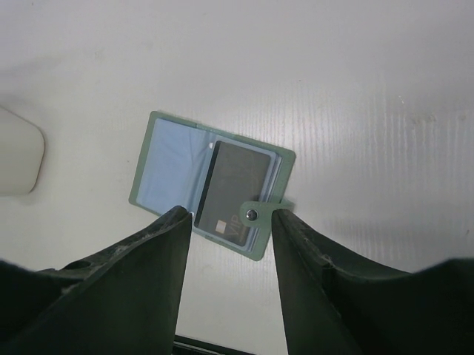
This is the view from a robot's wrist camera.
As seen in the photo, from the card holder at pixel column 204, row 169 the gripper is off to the right.
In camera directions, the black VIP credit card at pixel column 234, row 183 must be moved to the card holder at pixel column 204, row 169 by 1.1 inches to the left, 0.5 inches up and 0.5 inches forward.
